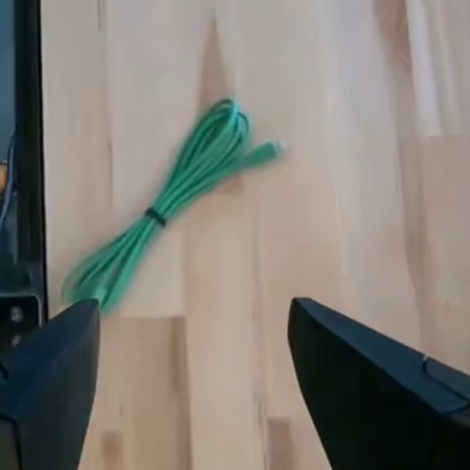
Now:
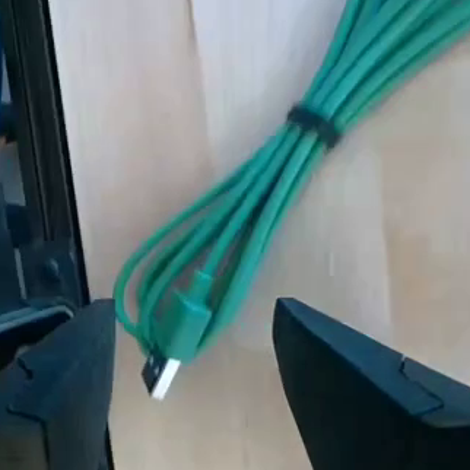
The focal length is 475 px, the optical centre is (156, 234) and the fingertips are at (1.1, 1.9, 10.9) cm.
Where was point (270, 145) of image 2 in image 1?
[137, 222]
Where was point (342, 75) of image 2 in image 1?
[168, 196]
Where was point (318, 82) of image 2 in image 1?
[159, 197]
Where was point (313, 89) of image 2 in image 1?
[156, 200]
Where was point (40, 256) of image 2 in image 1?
[24, 268]
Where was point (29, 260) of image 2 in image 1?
[20, 267]
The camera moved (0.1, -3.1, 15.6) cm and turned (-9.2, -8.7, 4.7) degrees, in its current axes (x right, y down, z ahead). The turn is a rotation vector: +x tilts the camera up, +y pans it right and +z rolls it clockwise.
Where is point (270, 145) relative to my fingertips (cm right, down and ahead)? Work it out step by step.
In image 1: (137, 222)
Lens distortion: small
Corrected for the turn = (137, 222) rotated by (9.2, 8.7, -4.7) degrees = (206, 143)
Disparity in x = 206 - 270 = -64 px
Pixels from centre = 206 - 156 = 50 px
Depth = (focal length · move right - pixels from centre · move ahead) / disparity = (475 · 0.1 - 50 · 15.6) / (-64) = (47.5 - 780) / (-64) = -732.5 / (-64) = 11.4 cm
Right of the camera = (x - centre x) · depth / focal length = (270 - 156) · 11.4 / 475 = 2.7 cm
Down from the camera = (y - centre y) · depth / focal length = (145 - 234) · 11.4 / 475 = -2.1 cm
From the fingertips = (right, down, depth) - fingertips = (2.7, -2.1, 11.4) - (1.1, 1.9, 10.9) = (1.6, -4.0, 0.5) cm
Between the fingers? no
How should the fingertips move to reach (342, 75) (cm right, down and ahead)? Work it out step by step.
In image 1: (168, 196)
Lens distortion: small
Corrected for the turn = (168, 196) rotated by (9.2, 8.7, -4.7) degrees = (236, 112)
Disparity in x = 236 - 342 = -106 px
Pixels from centre = 236 - 156 = 80 px
Depth = (focal length · move right - pixels from centre · move ahead) / disparity = (475 · 0.1 - 80 · 15.6) / (-106) = (47.5 - 1248) / (-106) = -1200.5 / (-106) = 11.3 cm
Right of the camera = (x - centre x) · depth / focal length = (342 - 156) · 11.3 / 475 = 4.4 cm
Down from the camera = (y - centre y) · depth / focal length = (75 - 234) · 11.3 / 475 = -3.8 cm
From the fingertips = (right, down, depth) - fingertips = (4.4, -3.8, 11.3) - (1.1, 1.9, 10.9) = (3.3, -5.7, 0.4) cm
Between the fingers? no
